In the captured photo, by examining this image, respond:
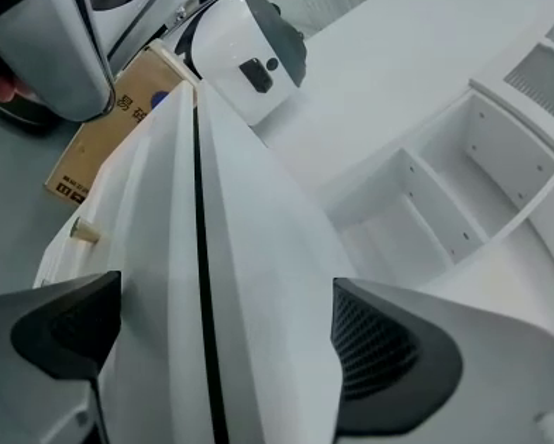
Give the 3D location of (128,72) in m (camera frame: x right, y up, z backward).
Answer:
(-0.340, 0.346, -0.342)

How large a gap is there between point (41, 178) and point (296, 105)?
1.209m

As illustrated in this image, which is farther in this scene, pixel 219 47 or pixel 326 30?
pixel 326 30

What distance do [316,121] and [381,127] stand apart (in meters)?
0.295

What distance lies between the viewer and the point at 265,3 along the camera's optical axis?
550mm

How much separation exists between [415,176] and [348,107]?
54.5 centimetres

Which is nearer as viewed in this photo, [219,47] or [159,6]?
[219,47]

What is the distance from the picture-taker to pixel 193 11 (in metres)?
0.610

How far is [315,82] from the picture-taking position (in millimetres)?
1022

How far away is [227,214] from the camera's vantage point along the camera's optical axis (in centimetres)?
12.0

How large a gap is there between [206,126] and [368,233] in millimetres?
608

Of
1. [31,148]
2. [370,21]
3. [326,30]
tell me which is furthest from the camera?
[326,30]

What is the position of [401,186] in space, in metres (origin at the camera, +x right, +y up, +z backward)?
(0.353, 0.087, -0.580)

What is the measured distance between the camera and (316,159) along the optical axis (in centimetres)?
83.9

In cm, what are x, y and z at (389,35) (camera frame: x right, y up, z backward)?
(68.1, 95.4, -86.5)

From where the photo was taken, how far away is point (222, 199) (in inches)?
4.90

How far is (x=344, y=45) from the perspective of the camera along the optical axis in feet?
3.345

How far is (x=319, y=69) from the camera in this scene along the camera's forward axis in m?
1.048

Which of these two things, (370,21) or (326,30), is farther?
(326,30)

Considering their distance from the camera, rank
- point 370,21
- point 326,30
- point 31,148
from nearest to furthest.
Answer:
point 31,148 → point 370,21 → point 326,30

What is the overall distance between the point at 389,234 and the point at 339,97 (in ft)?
2.186

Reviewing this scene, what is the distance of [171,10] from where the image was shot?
800 millimetres

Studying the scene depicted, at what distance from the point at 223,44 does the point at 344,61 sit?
2.431 feet
